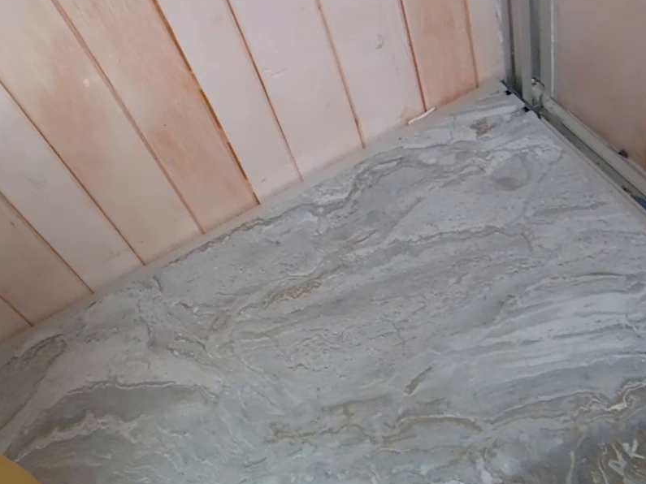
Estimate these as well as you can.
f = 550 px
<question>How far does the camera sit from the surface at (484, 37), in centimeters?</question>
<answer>Maybe 53 centimeters.</answer>
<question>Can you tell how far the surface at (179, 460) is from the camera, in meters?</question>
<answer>Its depth is about 0.39 meters.</answer>
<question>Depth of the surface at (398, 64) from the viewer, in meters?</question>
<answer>0.52 meters, roughly.</answer>
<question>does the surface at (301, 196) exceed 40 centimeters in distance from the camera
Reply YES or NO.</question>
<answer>YES</answer>
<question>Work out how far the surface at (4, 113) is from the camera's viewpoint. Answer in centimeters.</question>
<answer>44 centimeters or so.</answer>
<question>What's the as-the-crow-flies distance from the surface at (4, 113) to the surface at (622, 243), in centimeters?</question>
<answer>Somewhere around 48 centimeters.</answer>
